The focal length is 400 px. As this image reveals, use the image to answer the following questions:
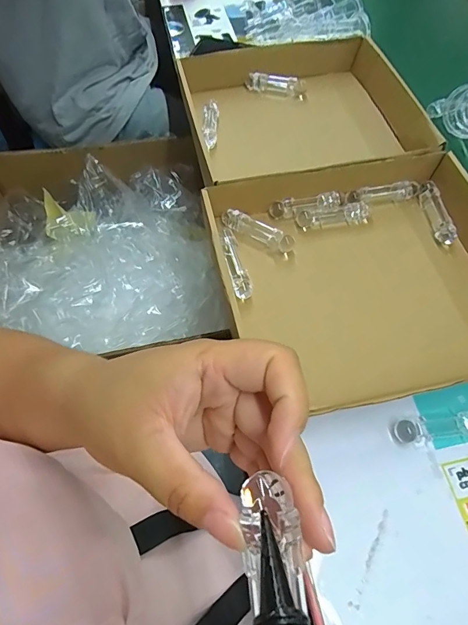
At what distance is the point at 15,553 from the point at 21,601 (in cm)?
2.1

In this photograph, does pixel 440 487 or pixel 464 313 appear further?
pixel 464 313

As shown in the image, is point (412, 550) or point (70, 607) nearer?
point (70, 607)

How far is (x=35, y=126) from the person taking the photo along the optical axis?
853 mm

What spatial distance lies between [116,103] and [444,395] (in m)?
0.788

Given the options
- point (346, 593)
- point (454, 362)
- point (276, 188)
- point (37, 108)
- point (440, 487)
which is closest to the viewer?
point (346, 593)

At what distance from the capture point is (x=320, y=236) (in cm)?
49.9

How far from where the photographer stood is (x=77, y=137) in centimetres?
82.6

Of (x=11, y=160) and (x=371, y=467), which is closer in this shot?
(x=371, y=467)

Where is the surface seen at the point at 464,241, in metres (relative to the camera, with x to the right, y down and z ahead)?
(0.279, -0.086, 0.485)

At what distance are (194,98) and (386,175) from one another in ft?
1.038

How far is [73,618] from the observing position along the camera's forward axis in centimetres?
20.3

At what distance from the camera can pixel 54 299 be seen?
1.850ft

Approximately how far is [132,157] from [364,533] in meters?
0.702

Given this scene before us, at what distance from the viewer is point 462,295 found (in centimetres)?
47.7

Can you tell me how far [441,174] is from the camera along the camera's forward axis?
1.693 ft

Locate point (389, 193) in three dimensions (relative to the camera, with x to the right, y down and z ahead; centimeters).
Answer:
(20.2, -15.5, 52.1)

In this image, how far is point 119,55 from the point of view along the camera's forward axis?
807mm

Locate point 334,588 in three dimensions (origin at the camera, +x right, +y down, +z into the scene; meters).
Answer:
(0.083, 0.226, 0.328)

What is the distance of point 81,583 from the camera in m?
0.214

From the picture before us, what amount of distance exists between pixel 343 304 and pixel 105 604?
1.232ft

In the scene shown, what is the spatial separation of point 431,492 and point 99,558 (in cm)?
28.8

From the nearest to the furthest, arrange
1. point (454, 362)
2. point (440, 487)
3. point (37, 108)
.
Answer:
point (440, 487), point (454, 362), point (37, 108)
